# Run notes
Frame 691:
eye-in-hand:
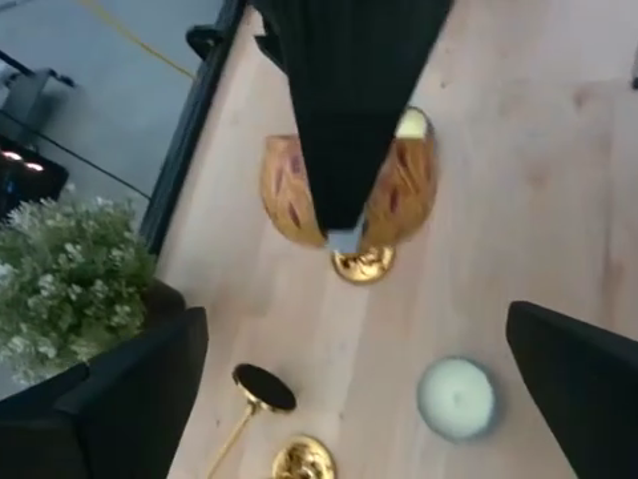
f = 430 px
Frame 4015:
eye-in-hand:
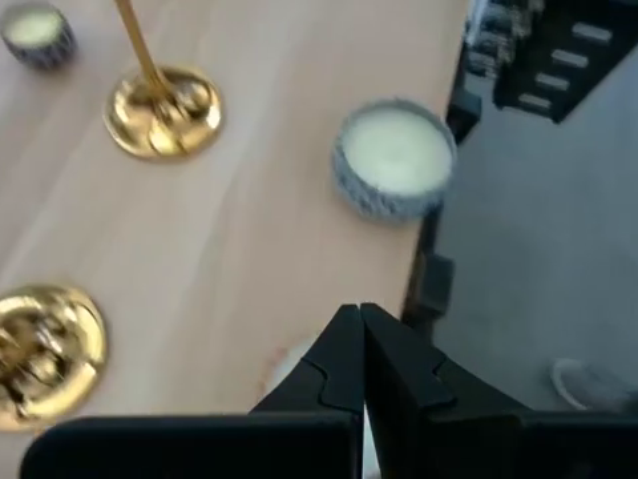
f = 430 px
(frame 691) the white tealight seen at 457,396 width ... 5.7 centimeters
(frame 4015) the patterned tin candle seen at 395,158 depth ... 22.5 centimeters
